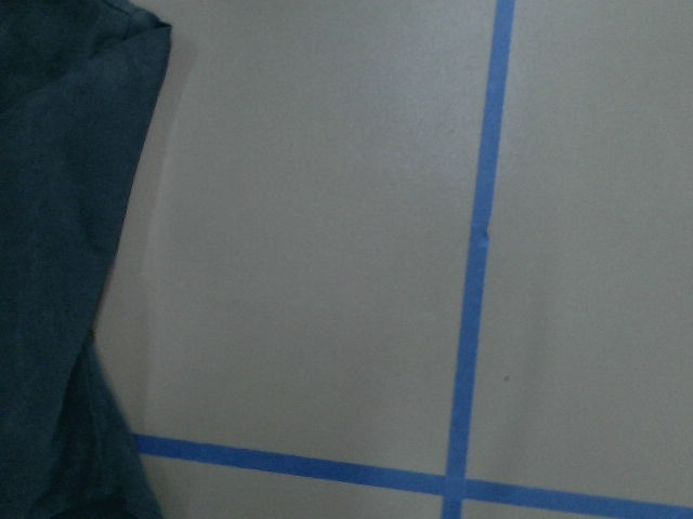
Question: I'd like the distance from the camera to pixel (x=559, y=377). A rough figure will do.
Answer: 25 cm

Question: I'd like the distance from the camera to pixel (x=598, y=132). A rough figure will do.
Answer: 27 cm

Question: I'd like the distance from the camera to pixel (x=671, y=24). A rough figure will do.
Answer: 27 cm

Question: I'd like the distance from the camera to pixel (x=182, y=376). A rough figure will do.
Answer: 26 cm

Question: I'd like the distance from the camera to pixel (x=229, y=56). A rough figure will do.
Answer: 28 cm

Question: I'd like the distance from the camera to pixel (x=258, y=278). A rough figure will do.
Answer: 26 cm

